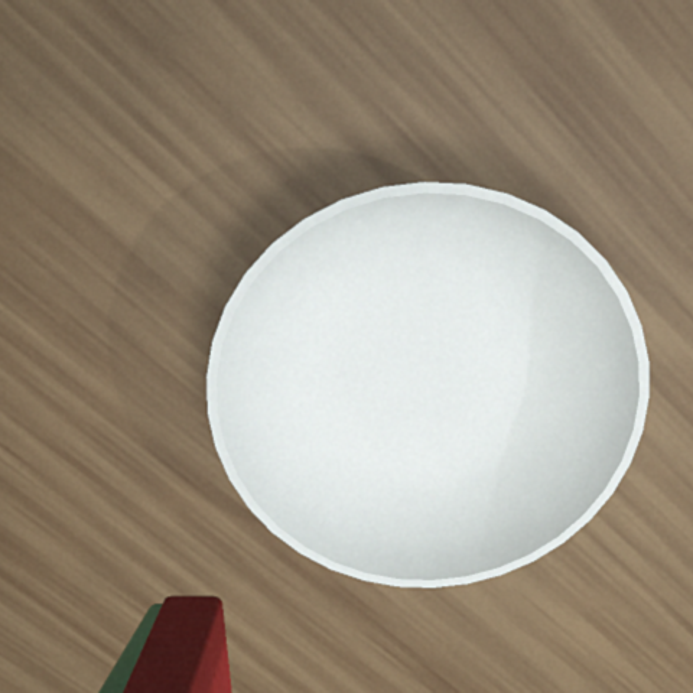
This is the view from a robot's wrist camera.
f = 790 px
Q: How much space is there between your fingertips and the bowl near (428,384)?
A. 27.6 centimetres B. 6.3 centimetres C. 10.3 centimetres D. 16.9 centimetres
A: D
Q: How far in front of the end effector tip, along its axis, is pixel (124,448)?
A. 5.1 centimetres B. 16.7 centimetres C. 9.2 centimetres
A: B
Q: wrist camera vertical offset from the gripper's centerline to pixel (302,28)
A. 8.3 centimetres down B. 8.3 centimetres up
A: B
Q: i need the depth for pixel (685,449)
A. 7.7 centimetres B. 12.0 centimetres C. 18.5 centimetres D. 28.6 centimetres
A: D
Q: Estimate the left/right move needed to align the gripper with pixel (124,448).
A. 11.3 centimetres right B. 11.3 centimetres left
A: B
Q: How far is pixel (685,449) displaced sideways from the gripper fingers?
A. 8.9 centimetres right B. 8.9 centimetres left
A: A
